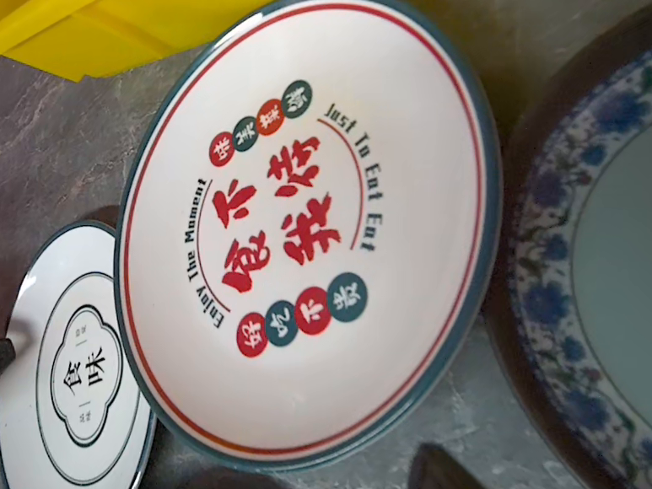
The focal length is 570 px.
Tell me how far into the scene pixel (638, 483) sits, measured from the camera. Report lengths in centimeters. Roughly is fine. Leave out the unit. 19
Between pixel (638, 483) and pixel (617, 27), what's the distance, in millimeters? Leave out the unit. 121
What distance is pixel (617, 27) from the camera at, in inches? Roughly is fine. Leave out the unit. 8
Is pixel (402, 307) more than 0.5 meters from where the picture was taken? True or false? False
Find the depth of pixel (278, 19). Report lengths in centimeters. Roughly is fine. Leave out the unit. 28
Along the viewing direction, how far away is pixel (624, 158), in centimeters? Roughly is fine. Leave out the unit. 21
